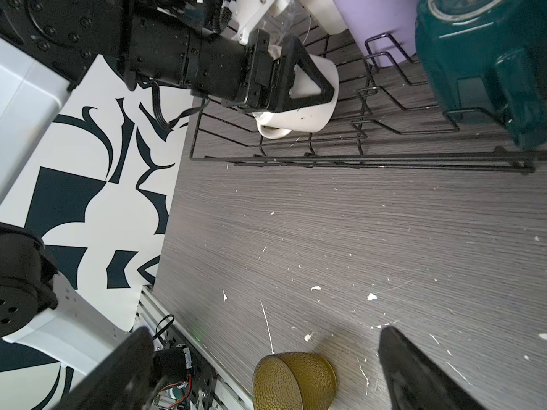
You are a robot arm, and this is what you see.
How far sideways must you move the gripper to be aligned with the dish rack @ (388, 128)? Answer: 13.3 centimeters right
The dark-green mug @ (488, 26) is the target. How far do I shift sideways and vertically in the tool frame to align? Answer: 12.1 centimeters right, 10.1 centimeters up
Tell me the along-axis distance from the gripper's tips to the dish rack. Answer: approx. 22.9 centimeters
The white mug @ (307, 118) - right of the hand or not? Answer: yes
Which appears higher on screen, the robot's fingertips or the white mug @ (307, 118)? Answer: the white mug @ (307, 118)
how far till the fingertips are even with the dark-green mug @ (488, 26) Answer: approx. 10.5 centimeters
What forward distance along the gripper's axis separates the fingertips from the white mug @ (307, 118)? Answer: approx. 23.8 centimeters
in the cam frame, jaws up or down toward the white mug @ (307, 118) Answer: up
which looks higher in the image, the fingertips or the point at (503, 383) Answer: the fingertips
